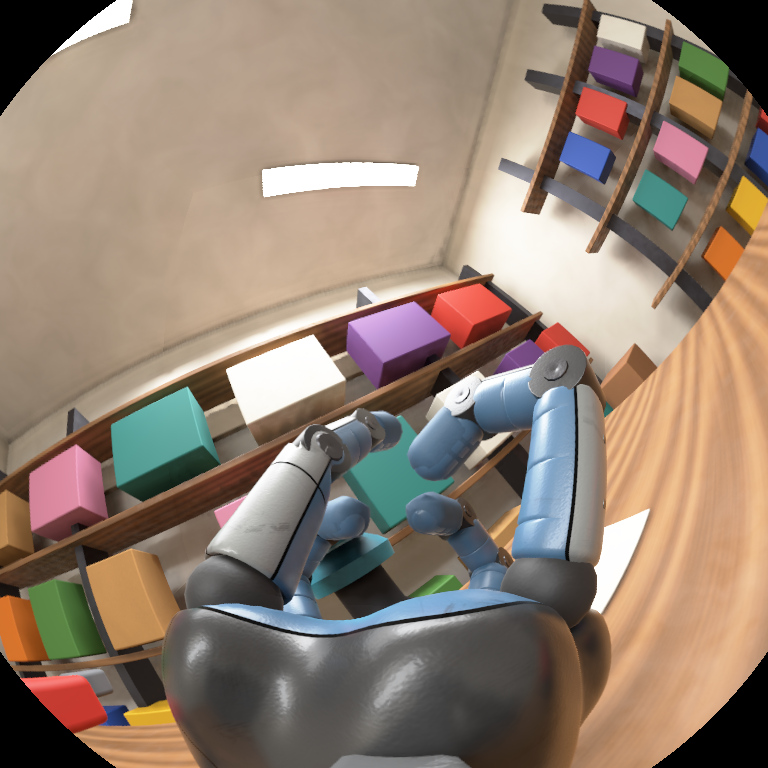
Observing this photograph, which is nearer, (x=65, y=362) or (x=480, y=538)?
(x=480, y=538)

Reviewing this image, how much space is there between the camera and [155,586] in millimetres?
548

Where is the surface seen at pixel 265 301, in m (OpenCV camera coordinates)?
(-0.841, -0.585, 1.824)

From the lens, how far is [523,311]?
1832 millimetres

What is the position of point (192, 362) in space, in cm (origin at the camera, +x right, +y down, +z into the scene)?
(-121.8, -13.7, 150.6)

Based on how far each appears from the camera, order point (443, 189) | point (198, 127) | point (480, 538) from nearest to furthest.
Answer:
point (480, 538), point (198, 127), point (443, 189)

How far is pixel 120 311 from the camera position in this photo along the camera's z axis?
1.117m

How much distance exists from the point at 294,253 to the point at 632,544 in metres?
2.017

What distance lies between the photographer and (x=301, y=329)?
51.43 inches

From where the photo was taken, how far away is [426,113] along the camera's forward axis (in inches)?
50.54

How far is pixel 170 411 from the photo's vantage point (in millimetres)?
877

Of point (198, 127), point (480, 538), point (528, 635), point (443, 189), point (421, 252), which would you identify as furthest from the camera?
point (421, 252)

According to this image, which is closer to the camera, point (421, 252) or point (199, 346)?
point (199, 346)

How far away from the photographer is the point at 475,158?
1.756 meters

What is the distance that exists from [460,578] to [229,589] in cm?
133.8

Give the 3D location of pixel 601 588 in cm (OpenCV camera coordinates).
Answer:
(19.7, 18.5, 15.2)

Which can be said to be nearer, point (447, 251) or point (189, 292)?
point (189, 292)

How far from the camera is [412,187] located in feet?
5.807

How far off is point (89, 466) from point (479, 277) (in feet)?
8.585

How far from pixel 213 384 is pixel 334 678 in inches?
55.38

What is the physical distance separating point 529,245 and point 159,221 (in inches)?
97.06

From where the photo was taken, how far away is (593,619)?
3.1 cm

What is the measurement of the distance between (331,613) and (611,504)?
1096mm
